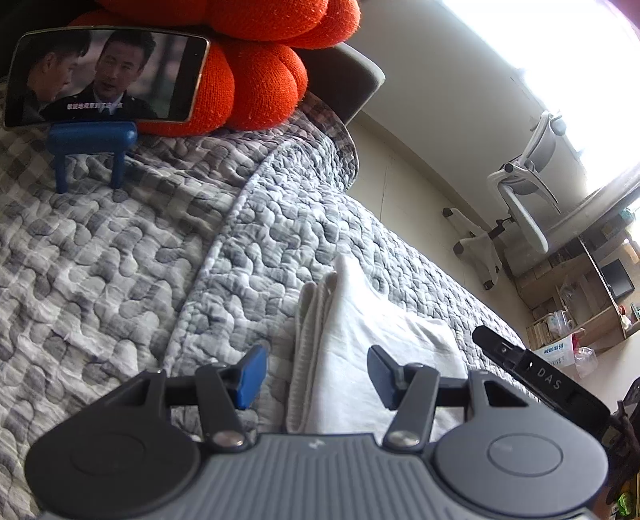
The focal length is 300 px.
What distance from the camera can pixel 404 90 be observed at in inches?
63.35

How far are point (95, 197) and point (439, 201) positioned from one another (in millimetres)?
2042

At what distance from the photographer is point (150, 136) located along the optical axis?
0.24m

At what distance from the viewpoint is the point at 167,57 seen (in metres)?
0.16

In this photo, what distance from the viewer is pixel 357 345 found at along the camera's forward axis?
20.0 cm

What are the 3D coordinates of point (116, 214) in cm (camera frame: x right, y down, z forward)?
(-15.7, -5.4, 19.5)

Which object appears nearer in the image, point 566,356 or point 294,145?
point 294,145

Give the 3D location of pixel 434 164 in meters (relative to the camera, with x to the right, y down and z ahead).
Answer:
(0.870, -0.856, 1.927)

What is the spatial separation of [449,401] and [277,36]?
0.34 metres

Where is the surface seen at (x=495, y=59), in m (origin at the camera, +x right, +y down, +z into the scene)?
(1.175, -1.448, 1.253)

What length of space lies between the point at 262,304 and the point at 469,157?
2.17 m

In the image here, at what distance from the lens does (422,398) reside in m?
0.08

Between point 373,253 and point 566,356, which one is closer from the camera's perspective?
point 373,253

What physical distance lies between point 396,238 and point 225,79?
0.966 feet

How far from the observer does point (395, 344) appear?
0.23m

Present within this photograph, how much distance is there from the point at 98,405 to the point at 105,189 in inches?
8.25

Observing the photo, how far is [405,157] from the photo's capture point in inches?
76.18

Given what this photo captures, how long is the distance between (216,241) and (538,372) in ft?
0.86

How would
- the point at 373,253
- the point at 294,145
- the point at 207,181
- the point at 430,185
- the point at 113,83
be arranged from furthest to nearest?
the point at 430,185 > the point at 294,145 > the point at 373,253 > the point at 207,181 > the point at 113,83

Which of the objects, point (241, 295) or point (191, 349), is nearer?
point (191, 349)

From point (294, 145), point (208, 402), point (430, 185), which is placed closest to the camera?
point (208, 402)

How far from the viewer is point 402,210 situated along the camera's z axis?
145.9 cm

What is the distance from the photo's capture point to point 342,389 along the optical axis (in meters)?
0.17
